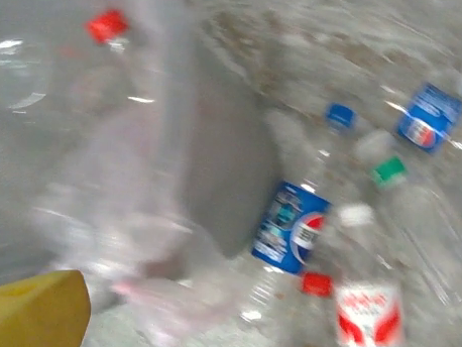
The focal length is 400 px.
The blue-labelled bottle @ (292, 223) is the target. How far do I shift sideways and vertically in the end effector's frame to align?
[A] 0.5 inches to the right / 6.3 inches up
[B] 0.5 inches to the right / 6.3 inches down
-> B
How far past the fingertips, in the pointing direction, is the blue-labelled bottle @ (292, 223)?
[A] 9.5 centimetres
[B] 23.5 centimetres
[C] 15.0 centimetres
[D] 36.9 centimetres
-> B
